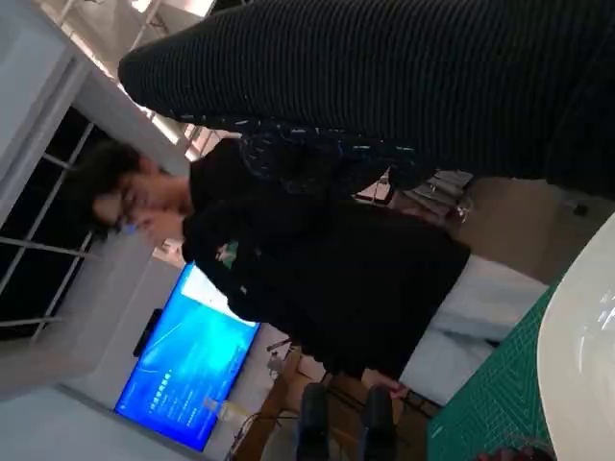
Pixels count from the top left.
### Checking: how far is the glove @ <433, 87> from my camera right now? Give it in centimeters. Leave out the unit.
6.9

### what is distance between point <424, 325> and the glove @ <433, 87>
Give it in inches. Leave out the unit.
29.5

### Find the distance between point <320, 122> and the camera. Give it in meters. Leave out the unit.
0.079

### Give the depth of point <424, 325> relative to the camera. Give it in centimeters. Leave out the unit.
75.7

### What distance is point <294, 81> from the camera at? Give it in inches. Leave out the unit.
3.0

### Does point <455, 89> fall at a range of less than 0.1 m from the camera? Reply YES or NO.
YES.

